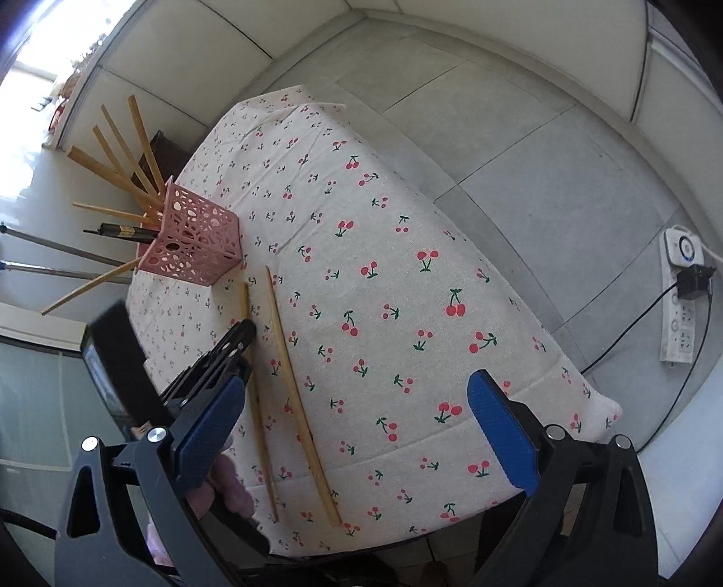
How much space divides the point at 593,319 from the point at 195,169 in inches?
27.65

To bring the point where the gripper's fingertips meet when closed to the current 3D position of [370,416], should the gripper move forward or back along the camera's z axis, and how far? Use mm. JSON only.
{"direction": "forward", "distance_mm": 47}

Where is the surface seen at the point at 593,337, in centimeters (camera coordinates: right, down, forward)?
(34.6, 5.8, 29.5)

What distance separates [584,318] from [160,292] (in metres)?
0.67

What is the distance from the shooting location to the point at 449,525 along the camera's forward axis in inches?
5.30

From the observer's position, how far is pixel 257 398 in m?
0.23

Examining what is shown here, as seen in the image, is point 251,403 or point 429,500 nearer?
point 429,500

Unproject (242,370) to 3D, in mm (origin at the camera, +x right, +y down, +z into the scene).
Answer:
(-75, 47, 169)

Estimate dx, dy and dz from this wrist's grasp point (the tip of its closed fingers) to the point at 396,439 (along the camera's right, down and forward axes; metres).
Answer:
(0.025, 0.055, 0.036)

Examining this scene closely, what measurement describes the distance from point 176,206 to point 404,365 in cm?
24.2

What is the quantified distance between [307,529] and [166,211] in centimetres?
31.2

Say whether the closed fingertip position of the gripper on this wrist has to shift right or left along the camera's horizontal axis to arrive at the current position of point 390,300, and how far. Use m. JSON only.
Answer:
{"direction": "right", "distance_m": 0.021}

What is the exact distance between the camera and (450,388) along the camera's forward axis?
155mm

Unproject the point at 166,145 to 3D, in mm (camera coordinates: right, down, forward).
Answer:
(-682, -550, 713)

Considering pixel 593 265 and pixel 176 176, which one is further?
pixel 176 176

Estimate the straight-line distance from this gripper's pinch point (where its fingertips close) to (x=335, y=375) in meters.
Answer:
0.07

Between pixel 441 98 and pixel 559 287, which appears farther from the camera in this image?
pixel 441 98

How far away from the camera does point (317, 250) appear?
22.6 cm

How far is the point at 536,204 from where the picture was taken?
0.37 m

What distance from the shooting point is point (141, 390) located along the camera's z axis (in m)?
0.11

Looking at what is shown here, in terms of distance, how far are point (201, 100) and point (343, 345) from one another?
3.899 ft

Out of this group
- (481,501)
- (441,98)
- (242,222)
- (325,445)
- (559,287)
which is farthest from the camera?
(441,98)

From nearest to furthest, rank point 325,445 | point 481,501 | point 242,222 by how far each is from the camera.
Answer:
point 481,501 < point 325,445 < point 242,222

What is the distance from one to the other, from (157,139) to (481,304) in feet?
3.59

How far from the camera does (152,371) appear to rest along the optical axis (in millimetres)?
369

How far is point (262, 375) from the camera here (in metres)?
0.23

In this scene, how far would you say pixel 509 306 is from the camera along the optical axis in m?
0.15
